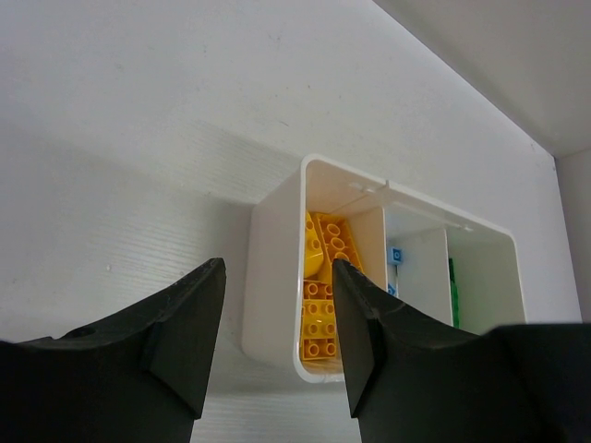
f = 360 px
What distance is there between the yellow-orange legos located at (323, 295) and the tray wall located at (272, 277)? 7.5 centimetres or so.
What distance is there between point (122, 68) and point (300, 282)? 21.5 centimetres or so.
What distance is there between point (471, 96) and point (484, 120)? 4.8 centimetres or so.
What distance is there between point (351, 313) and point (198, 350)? 4.7 centimetres or so.
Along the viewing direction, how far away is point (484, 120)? Depth: 63.0 centimetres.
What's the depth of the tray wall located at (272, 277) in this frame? Roughly 24.3 centimetres from the viewpoint.
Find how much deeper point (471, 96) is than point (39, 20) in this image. Roughly 37.5 centimetres farther from the camera.
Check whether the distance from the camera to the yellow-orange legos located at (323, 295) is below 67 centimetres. Yes
